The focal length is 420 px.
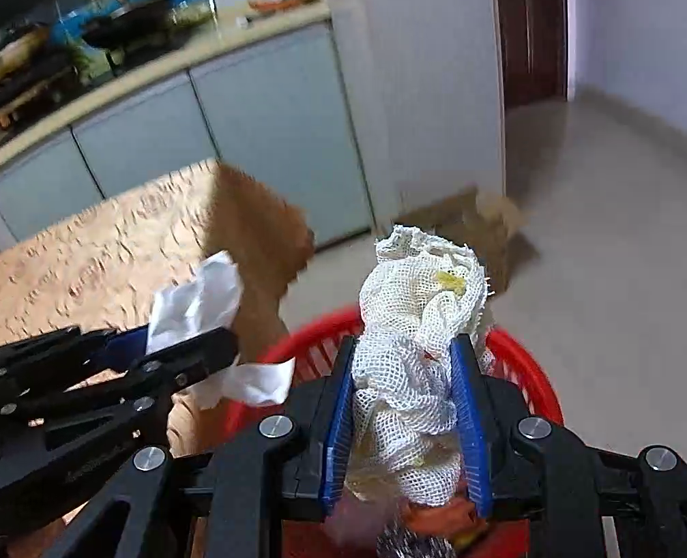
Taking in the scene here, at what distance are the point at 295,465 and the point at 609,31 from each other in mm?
2240

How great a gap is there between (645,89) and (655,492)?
2122 millimetres

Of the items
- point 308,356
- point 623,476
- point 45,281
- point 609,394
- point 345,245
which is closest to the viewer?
point 623,476

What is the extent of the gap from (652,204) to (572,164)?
0.390m

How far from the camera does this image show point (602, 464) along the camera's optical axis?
2.55 inches

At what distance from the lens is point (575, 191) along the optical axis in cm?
134.6

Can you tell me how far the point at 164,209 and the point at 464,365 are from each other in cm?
47.3

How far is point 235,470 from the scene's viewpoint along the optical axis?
6.9 centimetres

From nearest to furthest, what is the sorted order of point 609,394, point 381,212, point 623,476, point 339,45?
point 623,476 < point 609,394 < point 339,45 < point 381,212

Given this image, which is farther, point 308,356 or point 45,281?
point 45,281

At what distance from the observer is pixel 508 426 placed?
8.0 cm

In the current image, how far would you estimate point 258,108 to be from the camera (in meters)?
1.028

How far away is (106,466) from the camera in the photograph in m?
0.096

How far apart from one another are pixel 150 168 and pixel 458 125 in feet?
2.669

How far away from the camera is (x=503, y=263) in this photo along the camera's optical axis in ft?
3.425

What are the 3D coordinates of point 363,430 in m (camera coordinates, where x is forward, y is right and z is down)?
(0.111, 0.005, 0.042)

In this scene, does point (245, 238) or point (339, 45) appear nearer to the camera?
point (245, 238)

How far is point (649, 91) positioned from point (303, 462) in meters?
2.138

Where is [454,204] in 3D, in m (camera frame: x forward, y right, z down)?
(1.062, 0.290, -0.194)

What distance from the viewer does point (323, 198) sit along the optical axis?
1269 mm

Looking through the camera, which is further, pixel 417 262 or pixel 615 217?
pixel 615 217

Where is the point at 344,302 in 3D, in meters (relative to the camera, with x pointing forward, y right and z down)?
(1.249, 0.003, 0.070)

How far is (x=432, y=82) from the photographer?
0.839 meters
